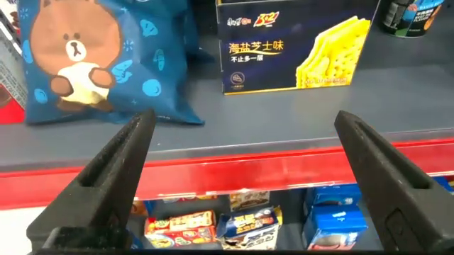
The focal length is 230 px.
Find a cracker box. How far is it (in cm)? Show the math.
Pixel: (294, 46)
Edges: (219, 47), (363, 47)
Apparent span = 363 − 219 = 144 px
Real span ≈ 16.5 cm
Depth = focal length × real span ÷ apparent span = 230 × 16.5 ÷ 144 = 26.4 cm
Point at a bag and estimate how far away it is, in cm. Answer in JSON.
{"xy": [93, 57], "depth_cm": 21.9}
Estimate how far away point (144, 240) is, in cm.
56.9
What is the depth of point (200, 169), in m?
0.234
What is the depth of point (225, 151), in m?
0.237
